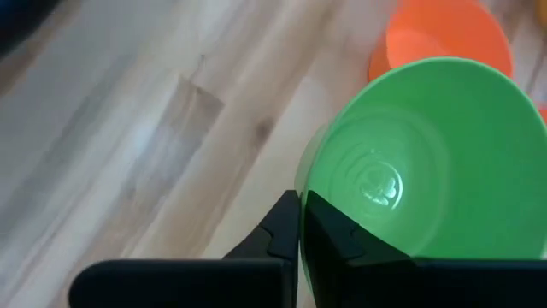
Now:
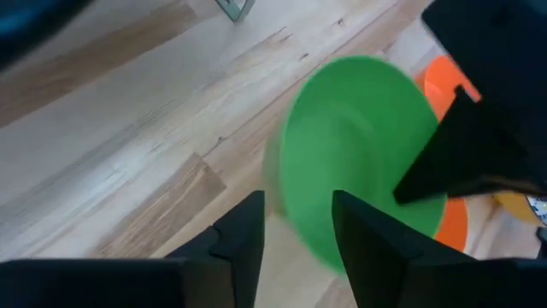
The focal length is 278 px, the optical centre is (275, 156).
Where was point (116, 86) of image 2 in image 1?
[80, 36]
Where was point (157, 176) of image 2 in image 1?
[153, 112]
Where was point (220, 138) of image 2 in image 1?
[202, 55]
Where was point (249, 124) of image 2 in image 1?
[229, 32]
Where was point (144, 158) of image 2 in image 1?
[134, 98]
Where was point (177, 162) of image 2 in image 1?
[168, 93]
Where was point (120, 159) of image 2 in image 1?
[112, 106]
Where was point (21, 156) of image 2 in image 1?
[23, 129]
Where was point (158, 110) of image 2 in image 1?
[130, 47]
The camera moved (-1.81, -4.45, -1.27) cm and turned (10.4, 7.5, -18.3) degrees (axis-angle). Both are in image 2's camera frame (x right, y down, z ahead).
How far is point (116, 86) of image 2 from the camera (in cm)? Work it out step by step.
Match in image 1: (80, 36)
Lens distortion: small
Corrected for the turn = (80, 36) rotated by (-10.4, -7.5, 18.3) degrees = (82, 23)
Parallax in y = 23 − 86 = -63 px
Pixels from centre = 23 − 156 = -133 px
Depth = (focal length × move down − pixels from centre × move ahead) / parallax = (278 × (-4.45) − (-133) × (-1.27)) / (-63) = (-1237.1 − 168.91) / (-63) = -1406.01 / (-63) = 22.3 cm
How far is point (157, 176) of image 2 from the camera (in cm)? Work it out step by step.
Match in image 1: (153, 112)
Lens distortion: small
Corrected for the turn = (153, 112) rotated by (-10.4, -7.5, 18.3) degrees = (124, 118)
Parallax in y = 118 − 176 = -58 px
Pixels from centre = 118 − 156 = -38 px
Depth = (focal length × move down − pixels from centre × move ahead) / parallax = (278 × (-4.45) − (-38) × (-1.27)) / (-58) = (-1237.1 − 48.26) / (-58) = -1285.36 / (-58) = 22.2 cm
